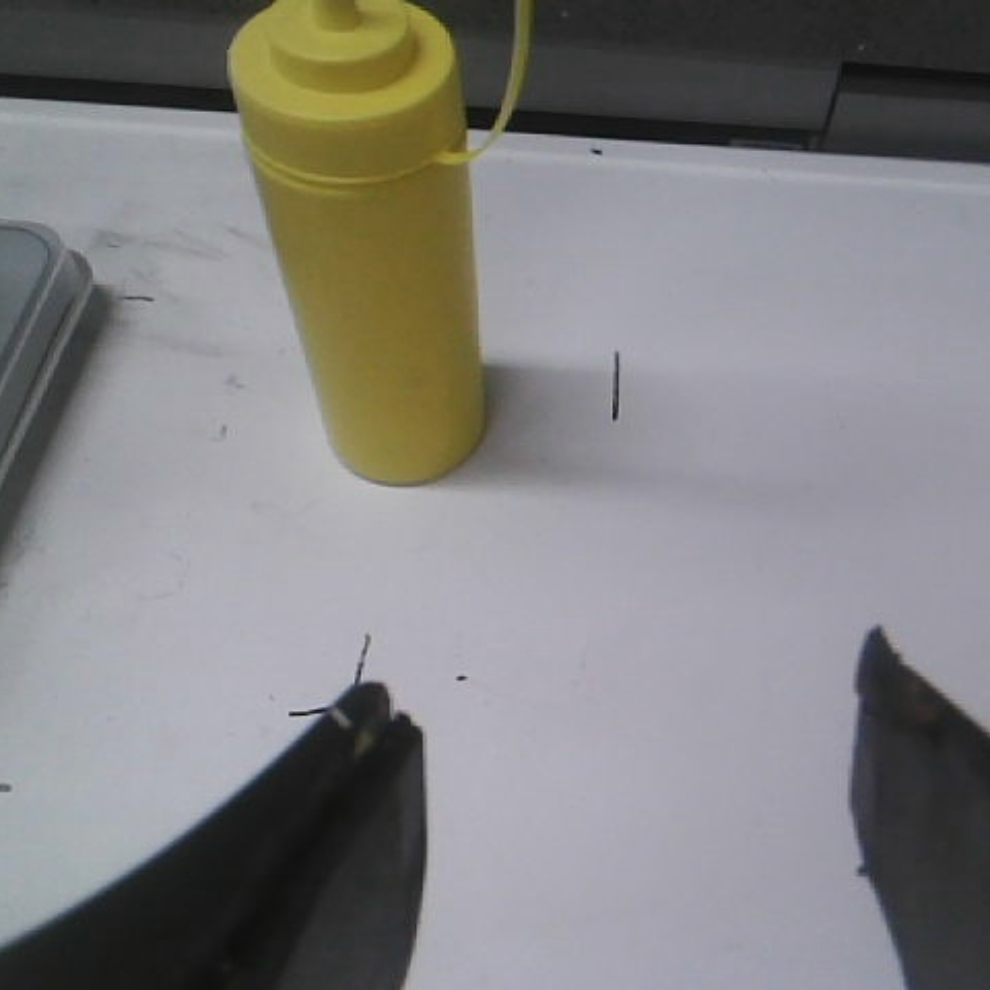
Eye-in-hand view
[request] If a tool sits on the right side of the bottle at pixel 345,83 in the camera's view and pushes it sideways, will the bottle at pixel 345,83 move away from the gripper?
[reply] Yes
[request] Sliding the bottle at pixel 345,83 straight sideways out of the frame, which way is the shorter trip, left or right?
[reply] Left
